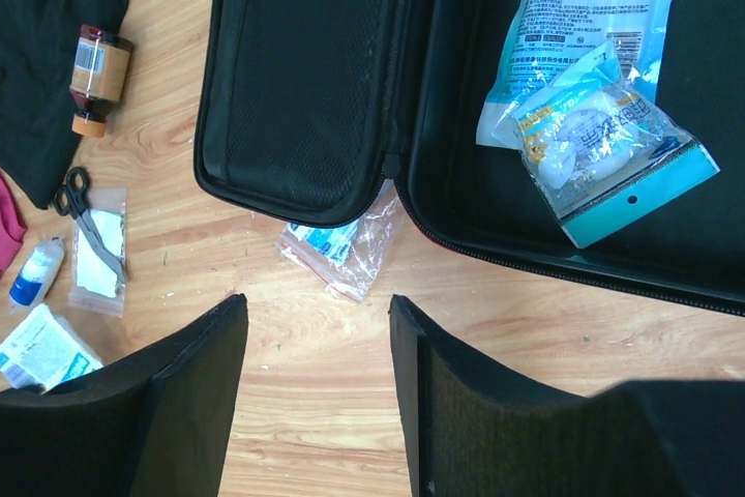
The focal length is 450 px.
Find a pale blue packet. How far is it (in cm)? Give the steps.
Position in the image: (615, 161)
Endpoints: (563, 72), (649, 211)
Apparent span = sqrt((649 - 563)^2 + (211 - 72)^2) = 163 px
Actual span: about 9.2 cm
Depth = focal length * actual span / apparent span = 450 * 9.2 / 163 = 25.4 cm
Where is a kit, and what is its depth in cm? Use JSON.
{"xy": [347, 85], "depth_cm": 25.0}
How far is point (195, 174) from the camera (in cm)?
39.2
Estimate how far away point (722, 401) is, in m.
0.032
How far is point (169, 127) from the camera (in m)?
0.424
